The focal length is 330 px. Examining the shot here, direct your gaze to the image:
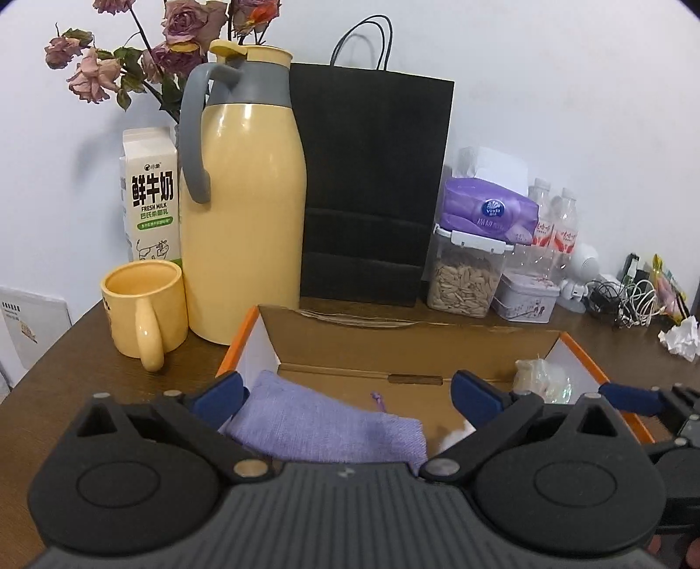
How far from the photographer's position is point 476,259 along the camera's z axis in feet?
1.42

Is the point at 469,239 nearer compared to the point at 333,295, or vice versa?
the point at 469,239

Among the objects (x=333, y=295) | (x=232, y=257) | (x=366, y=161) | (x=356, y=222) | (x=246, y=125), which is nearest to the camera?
(x=246, y=125)

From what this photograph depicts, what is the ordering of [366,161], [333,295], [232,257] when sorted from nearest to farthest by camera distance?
[232,257], [366,161], [333,295]

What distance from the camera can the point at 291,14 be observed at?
386 mm

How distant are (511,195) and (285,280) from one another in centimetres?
31.7

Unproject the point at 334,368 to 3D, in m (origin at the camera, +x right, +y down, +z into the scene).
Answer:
(-0.014, 0.076, 0.319)

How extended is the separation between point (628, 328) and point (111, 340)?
0.90m

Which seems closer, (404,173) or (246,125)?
(246,125)

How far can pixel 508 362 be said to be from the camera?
1.053ft

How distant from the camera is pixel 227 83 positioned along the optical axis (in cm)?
24.2

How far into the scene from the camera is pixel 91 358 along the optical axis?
0.899 feet

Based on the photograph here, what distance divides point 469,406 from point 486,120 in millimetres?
520

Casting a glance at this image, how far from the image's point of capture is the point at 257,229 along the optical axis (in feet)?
0.98

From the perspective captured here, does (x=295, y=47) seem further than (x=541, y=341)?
Yes

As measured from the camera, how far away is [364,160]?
1.322ft

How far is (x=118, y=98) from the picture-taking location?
0.28 m

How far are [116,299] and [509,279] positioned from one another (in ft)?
1.72

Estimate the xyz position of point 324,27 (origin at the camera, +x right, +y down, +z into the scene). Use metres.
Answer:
(-0.037, -0.428, 0.400)

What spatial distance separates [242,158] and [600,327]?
2.157 ft

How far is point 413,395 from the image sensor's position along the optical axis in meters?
0.30

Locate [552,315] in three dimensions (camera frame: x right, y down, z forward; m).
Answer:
(0.375, 0.043, 0.514)

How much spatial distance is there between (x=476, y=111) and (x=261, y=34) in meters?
0.36
